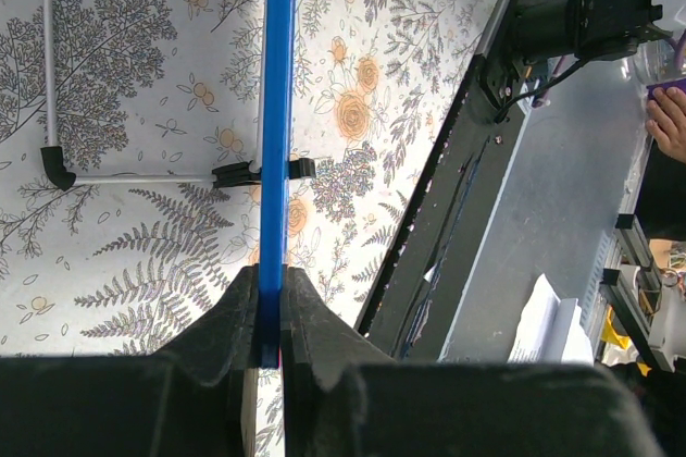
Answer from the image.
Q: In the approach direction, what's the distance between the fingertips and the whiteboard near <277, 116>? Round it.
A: 1 centimeter.
